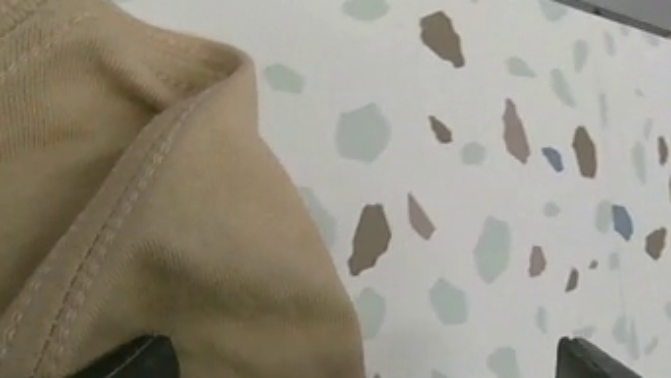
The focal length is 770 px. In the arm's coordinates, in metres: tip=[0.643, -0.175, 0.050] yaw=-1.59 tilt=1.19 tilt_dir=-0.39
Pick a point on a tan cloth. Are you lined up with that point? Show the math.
Tan cloth: at (18, 178)
Going straight down, the gripper lands at: (319, 353)
Gap right in the picture ≈ -0.058 m
Gap up in the picture ≈ 0.029 m
Picture right, in the arm's axes = (cos(yaw), sin(yaw)) = (cos(-1.59), sin(-1.59)) = (-0.019, -1.000)
Picture up, in the arm's axes = (-sin(yaw), cos(yaw)) = (1.000, -0.019)
Move = gap right × picture right + gap up × picture up = -0.058 × (-0.019, -1.000) + 0.029 × (1.000, -0.019) = (0.030, 0.057) m
Target = tip + move = (0.643, -0.175) + (0.030, 0.057) = (0.673, -0.118) m
Length of the move = √(0.030² + 0.057²) = 0.064 m
Lined up (within 0.02 m)? 0.064 ≥ 0.02, so no
